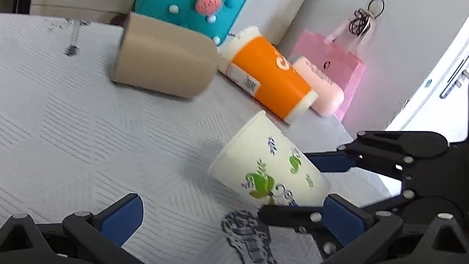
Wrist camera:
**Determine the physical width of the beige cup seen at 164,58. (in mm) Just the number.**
72

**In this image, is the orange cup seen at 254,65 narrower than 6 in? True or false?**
true

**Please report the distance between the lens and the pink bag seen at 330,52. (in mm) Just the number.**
967

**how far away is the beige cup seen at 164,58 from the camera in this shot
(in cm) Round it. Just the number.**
27

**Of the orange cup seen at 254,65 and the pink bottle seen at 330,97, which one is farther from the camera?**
pink bottle

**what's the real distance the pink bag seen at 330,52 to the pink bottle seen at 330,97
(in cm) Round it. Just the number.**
60

